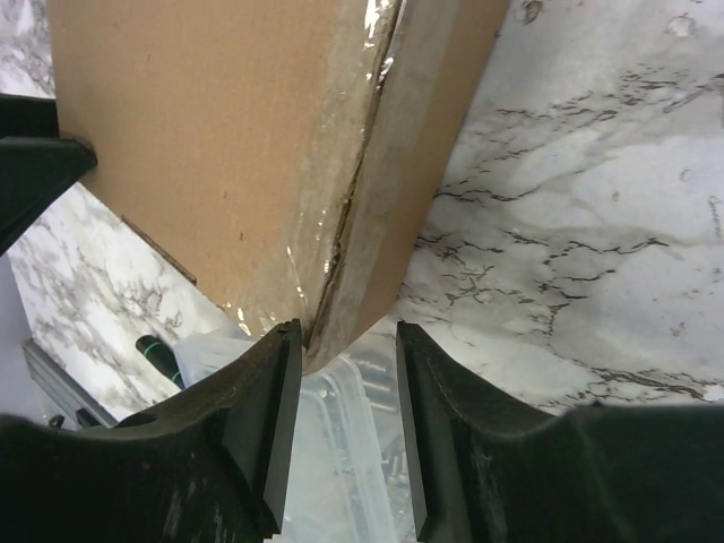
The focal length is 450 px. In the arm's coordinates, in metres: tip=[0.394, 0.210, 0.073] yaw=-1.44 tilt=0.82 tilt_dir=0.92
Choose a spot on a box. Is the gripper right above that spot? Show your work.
Box: at (273, 138)
Where the gripper would land: (432, 285)
Error right in the picture ≈ -0.019 m
Error up in the picture ≈ 0.063 m
Picture right, in the arm's axes = (cos(yaw), sin(yaw)) = (cos(-1.44), sin(-1.44)) = (0.130, -0.991)
Picture up, in the arm's axes = (-sin(yaw), cos(yaw)) = (0.991, 0.130)
Move = error right × picture right + error up × picture up = -0.019 × (0.130, -0.991) + 0.063 × (0.991, 0.130) = (0.060, 0.027) m
Target = tip + move = (0.394, 0.210) + (0.060, 0.027) = (0.454, 0.237) m
Length of the move = √(0.060² + 0.027²) = 0.066 m
Lined up (within 0.02 m)? 0.066 ≥ 0.02, so no
